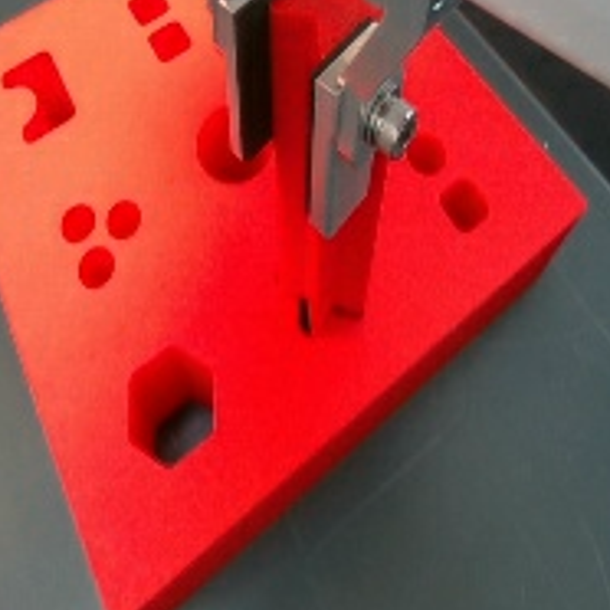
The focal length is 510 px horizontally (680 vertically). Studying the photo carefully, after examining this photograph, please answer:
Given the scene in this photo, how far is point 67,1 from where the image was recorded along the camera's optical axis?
260 millimetres

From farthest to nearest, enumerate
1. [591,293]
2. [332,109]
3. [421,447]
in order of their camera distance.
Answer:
1. [591,293]
2. [421,447]
3. [332,109]

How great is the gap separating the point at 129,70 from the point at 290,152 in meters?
0.137

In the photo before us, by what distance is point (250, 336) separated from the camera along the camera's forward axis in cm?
20.2

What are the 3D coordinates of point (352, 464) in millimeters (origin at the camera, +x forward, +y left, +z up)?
(237, -21, -54)

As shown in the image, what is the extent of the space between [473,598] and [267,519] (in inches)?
3.52

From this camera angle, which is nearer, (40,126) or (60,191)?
(60,191)

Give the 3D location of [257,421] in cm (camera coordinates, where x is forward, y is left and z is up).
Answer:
(19.1, 1.8, -3.2)

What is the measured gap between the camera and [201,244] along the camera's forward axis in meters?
0.215

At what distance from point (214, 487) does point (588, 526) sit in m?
0.164

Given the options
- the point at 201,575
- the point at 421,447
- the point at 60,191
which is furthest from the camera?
the point at 421,447

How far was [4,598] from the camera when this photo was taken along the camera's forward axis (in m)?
0.211

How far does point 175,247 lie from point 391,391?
0.100 meters

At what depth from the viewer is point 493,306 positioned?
233 mm

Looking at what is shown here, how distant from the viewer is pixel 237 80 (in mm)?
137

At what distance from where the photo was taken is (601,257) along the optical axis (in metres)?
0.280

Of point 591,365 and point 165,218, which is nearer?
point 165,218

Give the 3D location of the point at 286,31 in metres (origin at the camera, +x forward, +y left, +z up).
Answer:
(0.129, 0.005, 0.053)

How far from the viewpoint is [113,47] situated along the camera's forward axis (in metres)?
0.250

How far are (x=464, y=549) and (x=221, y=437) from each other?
114mm

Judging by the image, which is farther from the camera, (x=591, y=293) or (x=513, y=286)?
(x=591, y=293)

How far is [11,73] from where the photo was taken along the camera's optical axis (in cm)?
24.5

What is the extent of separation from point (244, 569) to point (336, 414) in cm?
7.0
